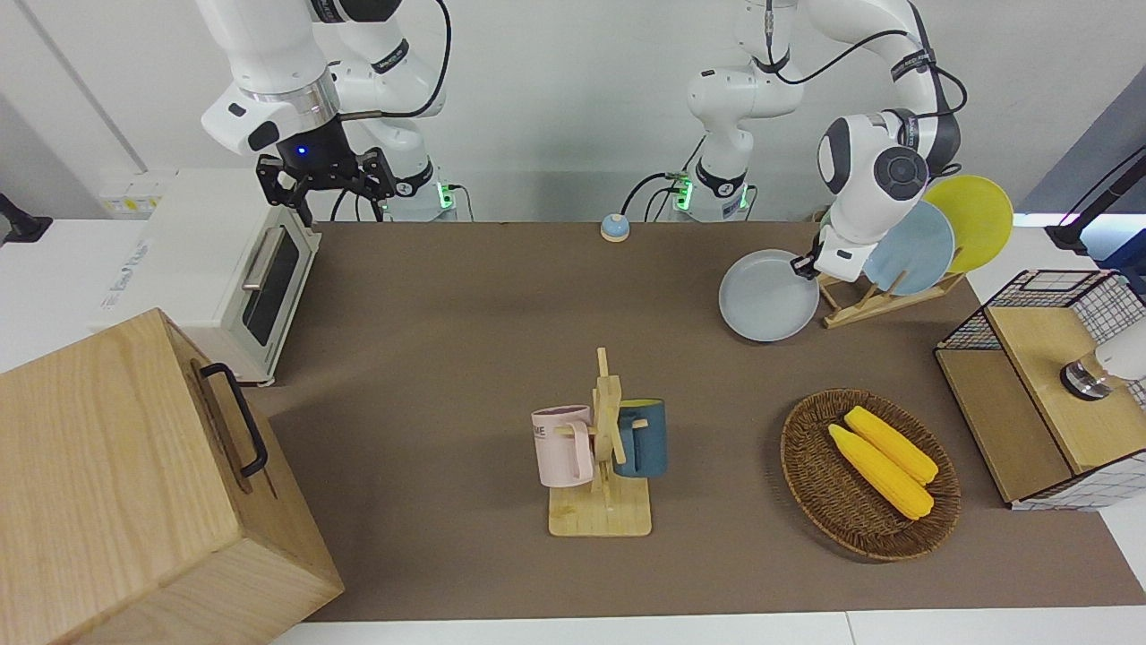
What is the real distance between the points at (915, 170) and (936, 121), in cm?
11.7
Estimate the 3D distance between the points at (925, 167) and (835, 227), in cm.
14.3
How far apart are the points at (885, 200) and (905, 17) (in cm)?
28.2
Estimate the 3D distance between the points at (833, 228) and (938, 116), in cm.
19.9
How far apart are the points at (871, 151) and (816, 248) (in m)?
0.21
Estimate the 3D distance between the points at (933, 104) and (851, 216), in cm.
19.4
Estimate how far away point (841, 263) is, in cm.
84.0
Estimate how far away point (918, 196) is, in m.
0.72
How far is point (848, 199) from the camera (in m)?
0.78
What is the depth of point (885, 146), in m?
0.73
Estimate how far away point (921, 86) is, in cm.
78.6
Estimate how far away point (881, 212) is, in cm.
74.3
